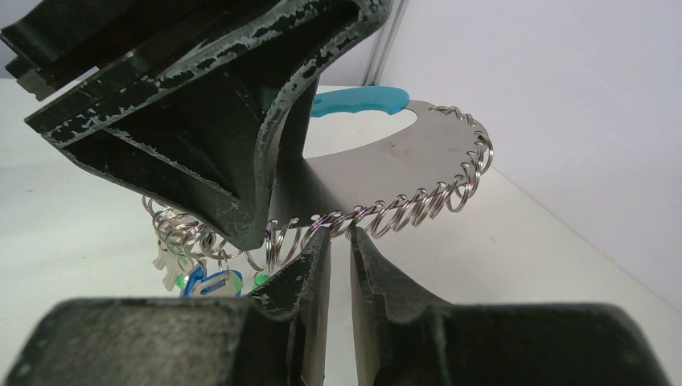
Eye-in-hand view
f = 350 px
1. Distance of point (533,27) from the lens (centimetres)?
53.3 centimetres.
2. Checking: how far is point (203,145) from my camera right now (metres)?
0.106 metres.
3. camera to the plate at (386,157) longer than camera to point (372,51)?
No.
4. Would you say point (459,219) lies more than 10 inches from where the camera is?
Yes.
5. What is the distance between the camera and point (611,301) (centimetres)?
42.6 centimetres.
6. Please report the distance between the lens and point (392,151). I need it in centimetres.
17.2 centimetres.
